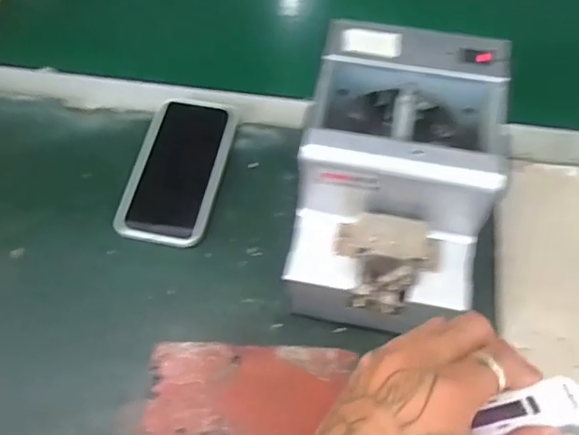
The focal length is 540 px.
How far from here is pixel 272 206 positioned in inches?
19.10

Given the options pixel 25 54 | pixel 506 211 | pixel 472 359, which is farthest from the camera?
pixel 25 54

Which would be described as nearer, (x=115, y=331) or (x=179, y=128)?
(x=115, y=331)

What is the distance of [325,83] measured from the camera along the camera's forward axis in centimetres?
36.5

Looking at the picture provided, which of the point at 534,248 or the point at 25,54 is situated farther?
the point at 25,54

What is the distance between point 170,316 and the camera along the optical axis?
17.15 inches

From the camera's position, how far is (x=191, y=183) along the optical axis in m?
0.482

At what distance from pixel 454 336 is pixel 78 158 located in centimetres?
38.9

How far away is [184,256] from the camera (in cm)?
45.7

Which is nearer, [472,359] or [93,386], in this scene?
[472,359]

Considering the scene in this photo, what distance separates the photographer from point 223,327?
1.431 feet

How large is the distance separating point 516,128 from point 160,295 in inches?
14.34

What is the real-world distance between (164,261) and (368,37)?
240 mm

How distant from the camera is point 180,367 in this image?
1.228ft

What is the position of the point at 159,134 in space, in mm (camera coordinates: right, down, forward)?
(-122, -77, 505)

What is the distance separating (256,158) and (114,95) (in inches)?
6.81

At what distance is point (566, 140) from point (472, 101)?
18.2 centimetres

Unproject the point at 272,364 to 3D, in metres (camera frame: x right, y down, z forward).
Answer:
(-0.012, 0.103, 0.376)

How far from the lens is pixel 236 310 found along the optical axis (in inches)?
17.34

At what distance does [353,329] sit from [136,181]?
0.233m

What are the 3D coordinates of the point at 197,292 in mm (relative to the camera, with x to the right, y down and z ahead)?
(-76, 62, 445)

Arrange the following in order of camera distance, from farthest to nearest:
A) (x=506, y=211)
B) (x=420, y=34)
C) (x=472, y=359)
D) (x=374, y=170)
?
(x=506, y=211)
(x=420, y=34)
(x=374, y=170)
(x=472, y=359)

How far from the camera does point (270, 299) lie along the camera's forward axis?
44.4 centimetres
